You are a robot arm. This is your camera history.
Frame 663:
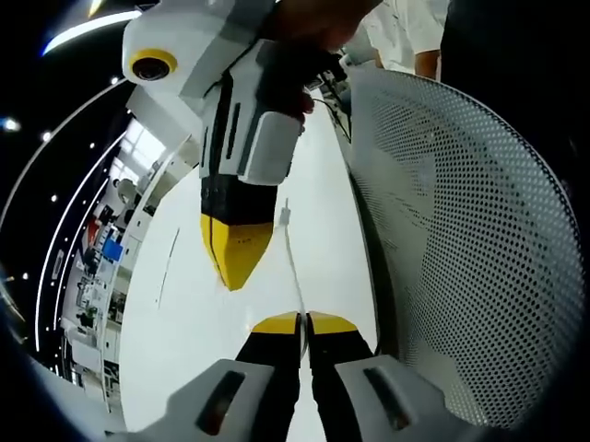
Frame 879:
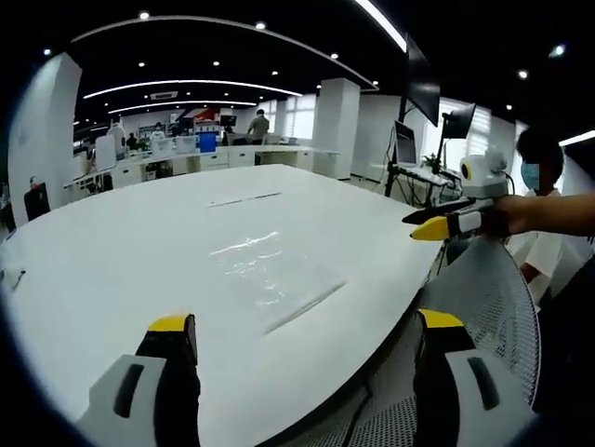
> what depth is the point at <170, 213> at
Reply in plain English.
In camera coordinates, the point at <170, 213> has a depth of 502 millimeters.
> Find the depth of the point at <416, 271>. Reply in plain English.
The range from the camera to the point at <416, 271> is 367 millimeters.
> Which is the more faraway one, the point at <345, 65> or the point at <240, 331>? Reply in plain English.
From the camera's viewpoint, the farther of the point at <345, 65> and the point at <240, 331> is the point at <345, 65>.
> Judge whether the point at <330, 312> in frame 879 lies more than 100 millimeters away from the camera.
yes
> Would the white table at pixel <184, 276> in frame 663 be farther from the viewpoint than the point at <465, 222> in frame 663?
yes
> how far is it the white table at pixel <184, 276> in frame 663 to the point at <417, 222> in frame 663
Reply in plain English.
Taking depth into account, the white table at pixel <184, 276> in frame 663 and the point at <417, 222> in frame 663 are 496 millimeters apart.
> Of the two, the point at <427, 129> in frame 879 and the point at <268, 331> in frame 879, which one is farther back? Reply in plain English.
As for the point at <427, 129> in frame 879 and the point at <268, 331> in frame 879, the farther away is the point at <427, 129> in frame 879.
